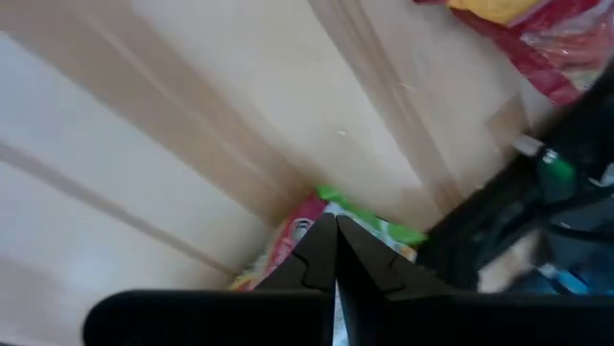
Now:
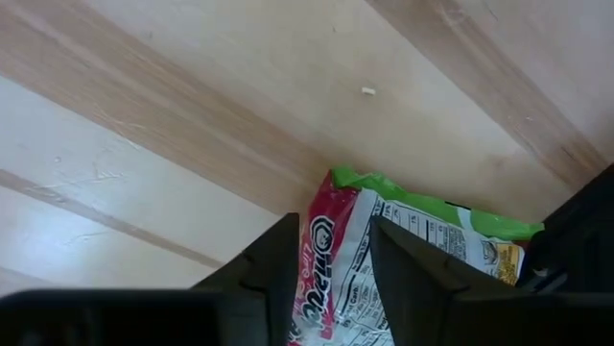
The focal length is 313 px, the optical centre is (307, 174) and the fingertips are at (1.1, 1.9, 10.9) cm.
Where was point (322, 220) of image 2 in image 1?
[305, 222]
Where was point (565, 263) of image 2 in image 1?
[436, 263]
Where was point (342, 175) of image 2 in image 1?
[323, 191]
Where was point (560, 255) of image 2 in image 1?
[434, 256]
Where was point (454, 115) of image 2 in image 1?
[388, 157]
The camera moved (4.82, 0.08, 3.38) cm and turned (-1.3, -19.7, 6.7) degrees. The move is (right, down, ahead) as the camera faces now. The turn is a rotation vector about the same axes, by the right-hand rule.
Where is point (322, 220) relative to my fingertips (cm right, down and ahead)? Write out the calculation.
Same point in image 1: (305, 222)
Lens distortion: small
Without the rotation = (305, 222) rotated by (1.3, 19.7, -6.7) degrees = (422, 211)
Disparity in x = 422 - 322 = 100 px
Pixels from centre = 422 - 307 = 115 px
Depth = (focal length * move right - pixels from centre * move ahead) / disparity = (313 * 4.82 - 115 * 3.38) / 100 = (1508.66 - 388.7) / 100 = 1119.96 / 100 = 11.2 cm
Right of the camera = (x - centre x) * depth / focal length = (322 - 307) * 11.2 / 313 = 0.5 cm
Down from the camera = (y - centre y) * depth / focal length = (220 - 174) * 11.2 / 313 = 1.6 cm
Offset = (right, down, depth) - fingertips = (0.5, 1.6, 11.2) - (1.1, 1.9, 10.9) = (-0.6, -0.3, 0.3) cm
Is that point where the fingertips would close? yes
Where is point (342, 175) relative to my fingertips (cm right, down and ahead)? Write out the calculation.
Same point in image 1: (323, 191)
Lens distortion: small
Without the rotation = (323, 191) rotated by (1.3, 19.7, -6.7) degrees = (439, 176)
Disparity in x = 439 - 342 = 97 px
Pixels from centre = 439 - 307 = 132 px
Depth = (focal length * move right - pixels from centre * move ahead) / disparity = (313 * 4.82 - 132 * 3.38) / 97 = (1508.66 - 446.16) / 97 = 1062.5 / 97 = 11.0 cm
Right of the camera = (x - centre x) * depth / focal length = (342 - 307) * 11.0 / 313 = 1.2 cm
Down from the camera = (y - centre y) * depth / focal length = (175 - 174) * 11.0 / 313 = 0.0 cm
Offset = (right, down, depth) - fingertips = (1.2, 0.0, 11.0) - (1.1, 1.9, 10.9) = (0.1, -1.9, 0.1) cm
Is that point where the fingertips would close? maybe
